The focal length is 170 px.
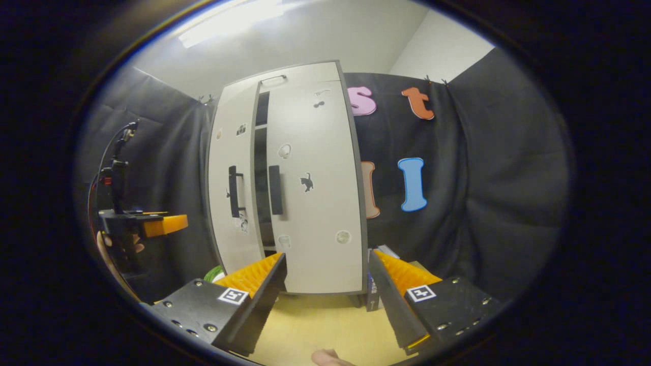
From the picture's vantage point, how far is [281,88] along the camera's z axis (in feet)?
1.61

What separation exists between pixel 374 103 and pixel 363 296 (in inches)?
41.59

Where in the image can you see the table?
(315, 325)

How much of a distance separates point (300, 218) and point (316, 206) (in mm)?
62

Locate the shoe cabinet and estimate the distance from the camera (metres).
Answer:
(285,183), 0.471 metres

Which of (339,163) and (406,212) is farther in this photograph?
(406,212)

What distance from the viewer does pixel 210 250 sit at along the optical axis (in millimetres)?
784

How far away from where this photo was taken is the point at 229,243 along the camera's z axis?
0.43 m

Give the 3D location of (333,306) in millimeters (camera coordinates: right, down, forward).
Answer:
(25, 507, 457)

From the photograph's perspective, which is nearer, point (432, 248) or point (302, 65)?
point (302, 65)

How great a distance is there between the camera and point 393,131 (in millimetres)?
777

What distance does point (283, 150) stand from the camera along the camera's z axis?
18.65 inches

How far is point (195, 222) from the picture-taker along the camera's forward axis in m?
0.72

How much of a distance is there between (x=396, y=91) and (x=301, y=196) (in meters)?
0.90

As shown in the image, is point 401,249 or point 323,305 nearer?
point 323,305

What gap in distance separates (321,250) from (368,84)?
1009 mm

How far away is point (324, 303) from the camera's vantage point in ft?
1.58

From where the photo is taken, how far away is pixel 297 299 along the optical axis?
20.23 inches

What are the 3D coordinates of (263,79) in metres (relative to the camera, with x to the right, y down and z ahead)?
(-0.262, -0.503, 0.498)
